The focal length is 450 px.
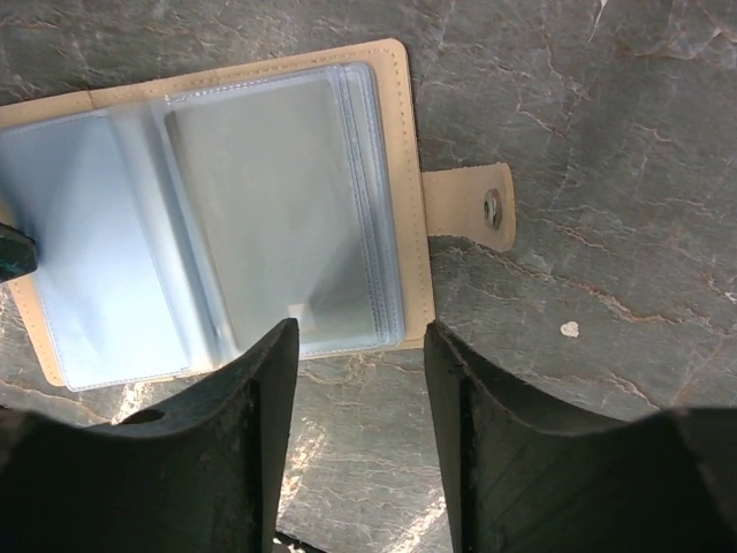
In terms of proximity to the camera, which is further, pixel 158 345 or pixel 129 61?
pixel 158 345

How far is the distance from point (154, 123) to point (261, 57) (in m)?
0.04

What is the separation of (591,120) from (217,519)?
148 millimetres

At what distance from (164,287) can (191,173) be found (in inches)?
1.67

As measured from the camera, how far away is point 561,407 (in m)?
0.08

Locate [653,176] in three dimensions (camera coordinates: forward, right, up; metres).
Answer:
(0.146, 0.094, 0.033)

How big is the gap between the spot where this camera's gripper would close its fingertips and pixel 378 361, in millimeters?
31

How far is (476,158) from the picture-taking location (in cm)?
14.8

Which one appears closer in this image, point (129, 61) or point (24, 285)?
point (129, 61)

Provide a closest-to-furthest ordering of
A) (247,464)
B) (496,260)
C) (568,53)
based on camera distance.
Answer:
(247,464), (568,53), (496,260)

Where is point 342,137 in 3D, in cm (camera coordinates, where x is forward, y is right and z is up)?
(14.4, -0.8, 4.5)

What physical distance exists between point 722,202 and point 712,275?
0.03 m

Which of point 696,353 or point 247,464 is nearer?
point 247,464

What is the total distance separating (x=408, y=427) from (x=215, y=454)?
0.13 m

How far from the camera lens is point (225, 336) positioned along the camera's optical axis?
0.556 feet

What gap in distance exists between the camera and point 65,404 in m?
0.19

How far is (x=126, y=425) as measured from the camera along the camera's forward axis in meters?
0.07

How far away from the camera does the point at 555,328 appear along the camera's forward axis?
166mm

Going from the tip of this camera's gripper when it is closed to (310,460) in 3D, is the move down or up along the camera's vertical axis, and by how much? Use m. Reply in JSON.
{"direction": "down", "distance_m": 0.060}

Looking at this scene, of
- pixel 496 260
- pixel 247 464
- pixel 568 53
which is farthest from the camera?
pixel 496 260

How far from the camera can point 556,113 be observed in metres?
0.14

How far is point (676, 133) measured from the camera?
0.465 ft

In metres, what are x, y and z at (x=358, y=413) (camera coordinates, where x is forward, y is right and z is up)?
(0.183, -0.003, -0.055)

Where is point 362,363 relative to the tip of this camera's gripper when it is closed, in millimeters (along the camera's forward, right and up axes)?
(26, 0, -16)

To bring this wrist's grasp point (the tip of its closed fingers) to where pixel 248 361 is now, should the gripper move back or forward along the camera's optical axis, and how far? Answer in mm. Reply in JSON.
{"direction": "back", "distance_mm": 42}

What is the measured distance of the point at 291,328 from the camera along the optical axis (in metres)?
0.14
